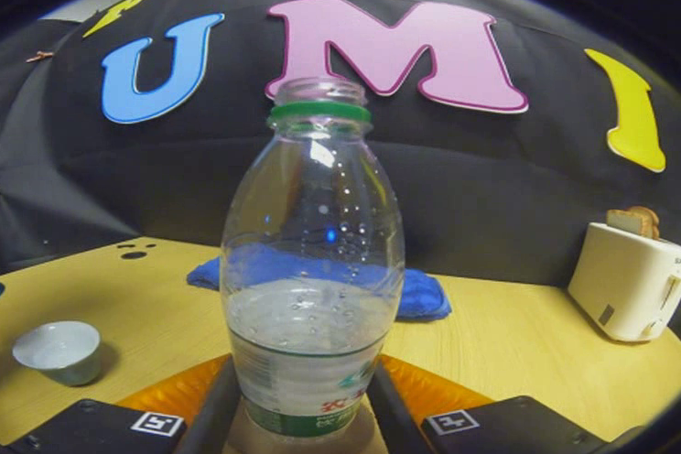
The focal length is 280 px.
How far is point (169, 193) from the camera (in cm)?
54.0
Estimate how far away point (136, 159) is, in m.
0.48
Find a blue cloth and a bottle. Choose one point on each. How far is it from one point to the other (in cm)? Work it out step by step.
Blue cloth: pixel (425, 307), depth ≈ 28.1 cm
Bottle: pixel (311, 252), depth ≈ 8.3 cm
Gap across the image ≈ 14.4 cm
Depth gap = 28.1 - 8.3 = 19.8 cm
Straight-line distance = sqrt(gap across the image^2 + depth gap^2) = sqrt(14.4^2 + 19.8^2) = 24.5 cm
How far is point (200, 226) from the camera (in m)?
0.57
